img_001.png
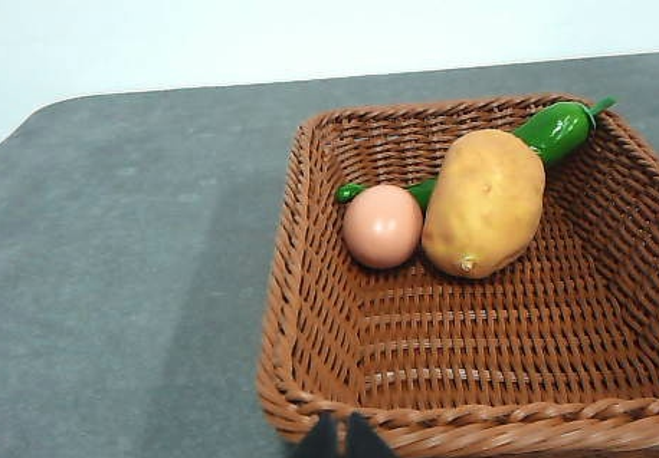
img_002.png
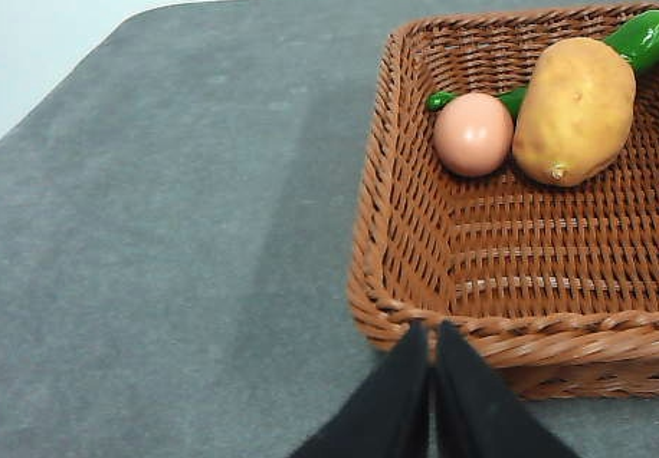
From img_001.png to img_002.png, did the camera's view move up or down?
down

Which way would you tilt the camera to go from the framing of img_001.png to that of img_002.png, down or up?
down

